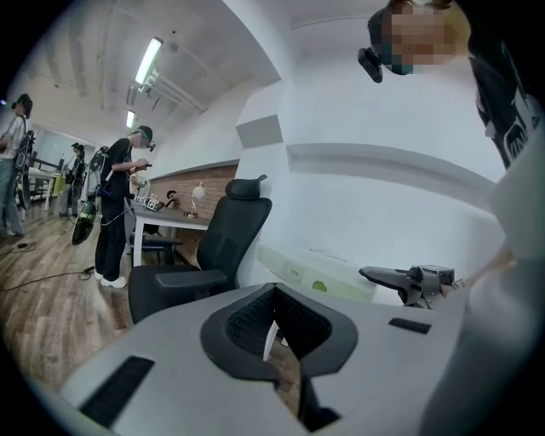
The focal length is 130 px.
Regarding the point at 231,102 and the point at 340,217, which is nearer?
the point at 340,217

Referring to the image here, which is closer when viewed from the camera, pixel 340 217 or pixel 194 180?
pixel 340 217

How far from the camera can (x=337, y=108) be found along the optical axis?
710mm

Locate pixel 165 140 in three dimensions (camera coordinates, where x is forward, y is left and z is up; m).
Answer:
(3.227, 3.681, 2.705)

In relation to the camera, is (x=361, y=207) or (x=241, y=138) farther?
(x=241, y=138)

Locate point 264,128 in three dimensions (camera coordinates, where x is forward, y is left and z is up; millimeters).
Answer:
(840, 64, 676)

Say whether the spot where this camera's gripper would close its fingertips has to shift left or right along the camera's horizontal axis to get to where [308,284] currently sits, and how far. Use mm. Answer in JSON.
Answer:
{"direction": "right", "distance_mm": 64}

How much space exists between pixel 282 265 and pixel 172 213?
1.349 meters

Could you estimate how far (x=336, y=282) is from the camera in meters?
0.199

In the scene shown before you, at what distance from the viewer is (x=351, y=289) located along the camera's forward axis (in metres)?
0.177

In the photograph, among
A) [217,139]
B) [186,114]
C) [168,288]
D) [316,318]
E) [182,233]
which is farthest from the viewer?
[186,114]

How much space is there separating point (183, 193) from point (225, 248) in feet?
6.076

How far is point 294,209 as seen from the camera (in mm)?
944

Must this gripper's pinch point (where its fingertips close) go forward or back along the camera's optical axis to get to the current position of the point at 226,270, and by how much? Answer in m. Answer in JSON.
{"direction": "forward", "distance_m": 0.561}

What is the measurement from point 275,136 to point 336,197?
624 millimetres

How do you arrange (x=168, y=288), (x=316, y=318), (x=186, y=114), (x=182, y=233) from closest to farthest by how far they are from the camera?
1. (x=316, y=318)
2. (x=168, y=288)
3. (x=182, y=233)
4. (x=186, y=114)

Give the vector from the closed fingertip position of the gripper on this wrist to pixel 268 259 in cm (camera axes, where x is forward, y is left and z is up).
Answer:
(23.5, 2.0, -5.9)

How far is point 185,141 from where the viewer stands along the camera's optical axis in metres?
2.057

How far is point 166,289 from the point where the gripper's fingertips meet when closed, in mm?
391

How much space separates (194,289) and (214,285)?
7.8 cm

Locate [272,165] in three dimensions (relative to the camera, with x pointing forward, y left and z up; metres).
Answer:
(0.872, 0.000, 0.378)

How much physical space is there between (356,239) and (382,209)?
0.252 meters

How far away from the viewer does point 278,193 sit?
0.916 m

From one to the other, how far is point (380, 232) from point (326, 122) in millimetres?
817

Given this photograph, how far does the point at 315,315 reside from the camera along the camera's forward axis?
2.41 inches

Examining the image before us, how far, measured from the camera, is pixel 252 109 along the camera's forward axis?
2.854 feet

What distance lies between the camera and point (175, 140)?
96.61 inches
